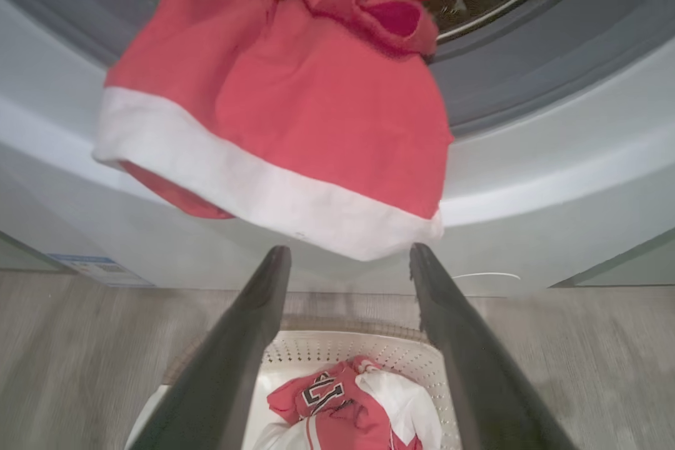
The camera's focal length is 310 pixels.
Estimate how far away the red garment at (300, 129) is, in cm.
13.9
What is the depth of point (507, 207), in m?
0.236
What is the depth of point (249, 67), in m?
0.147
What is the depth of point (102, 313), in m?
0.434
